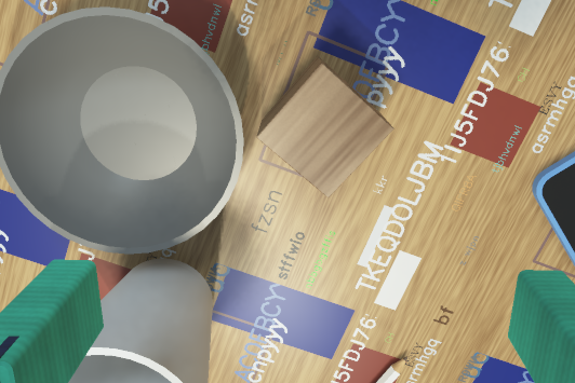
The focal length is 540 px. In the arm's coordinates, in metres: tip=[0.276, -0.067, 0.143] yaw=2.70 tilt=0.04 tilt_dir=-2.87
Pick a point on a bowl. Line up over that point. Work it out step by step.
Bowl: pixel (116, 131)
Going straight down, the gripper lands at: (300, 173)
Offset right in the picture ~ -0.086 m
Offset up in the picture ~ 0.009 m
Picture right, in the arm's axes = (cos(yaw), sin(yaw)) = (cos(2.70), sin(2.70)) = (-0.904, 0.427)
Picture up, in the arm's axes = (-sin(yaw), cos(yaw)) = (-0.427, -0.904)
Move = offset right * picture right + offset up * picture up = -0.086 * (-0.904, 0.427) + 0.009 * (-0.427, -0.904) = (0.074, -0.045) m
Target = tip + move = (0.276, -0.067) + (0.074, -0.045) = (0.350, -0.112) m
Distance to move = sqrt(0.074**2 + (-0.045)**2) = 0.087 m
Lined up before the move (within 0.02 m)? 0.087 >= 0.02, so no
